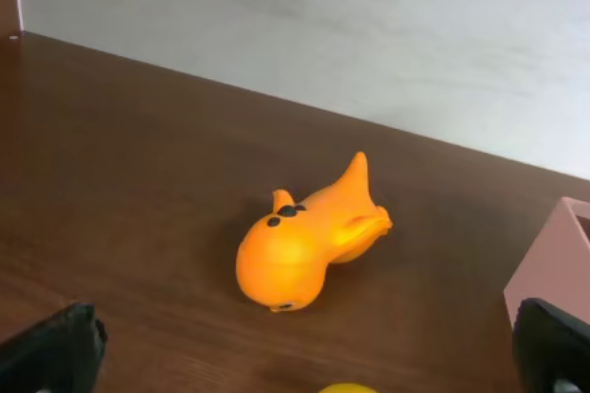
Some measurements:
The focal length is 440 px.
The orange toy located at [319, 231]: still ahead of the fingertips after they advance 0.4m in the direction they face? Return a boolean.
false
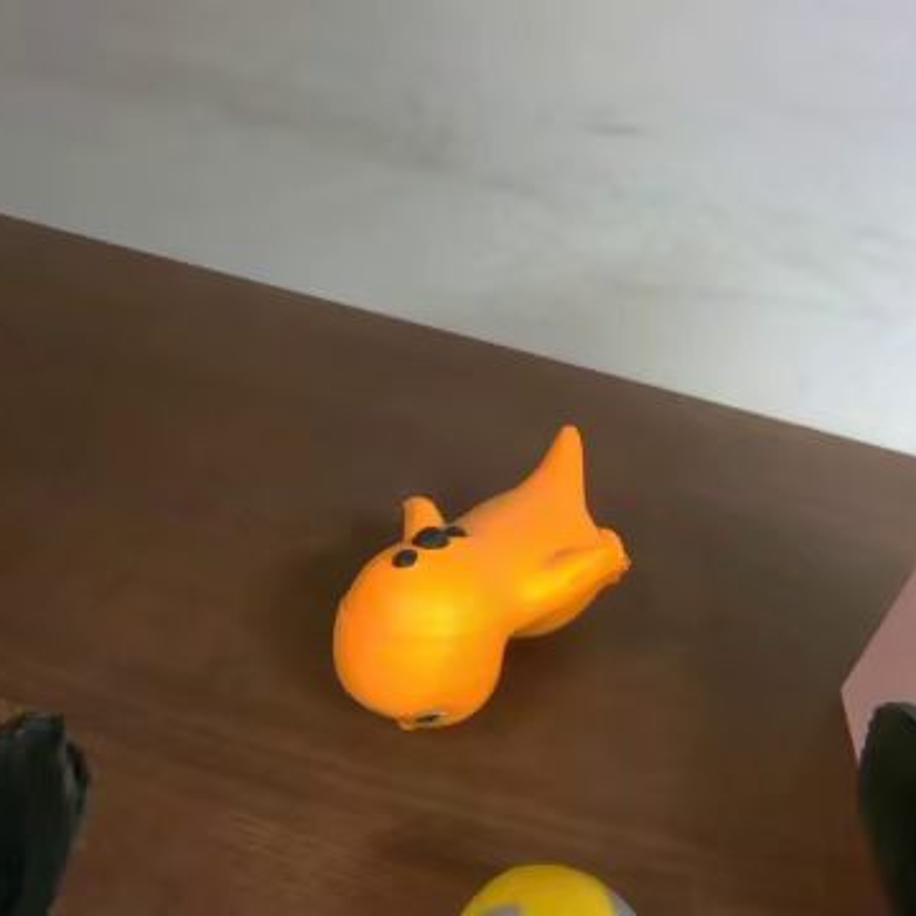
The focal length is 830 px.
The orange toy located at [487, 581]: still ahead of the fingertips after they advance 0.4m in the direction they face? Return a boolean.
false
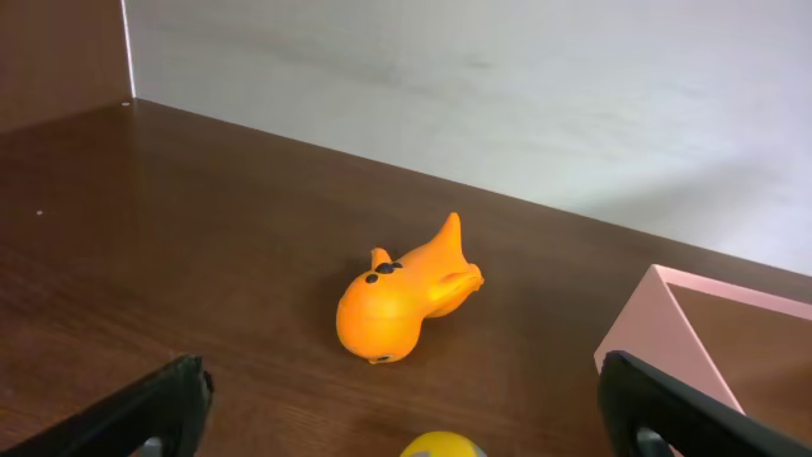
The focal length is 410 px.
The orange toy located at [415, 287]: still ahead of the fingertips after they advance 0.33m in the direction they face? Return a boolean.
false
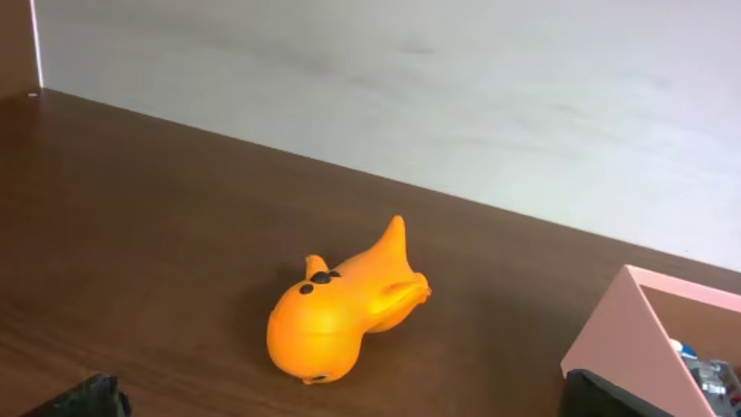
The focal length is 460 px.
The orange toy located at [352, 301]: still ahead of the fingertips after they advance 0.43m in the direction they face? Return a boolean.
false
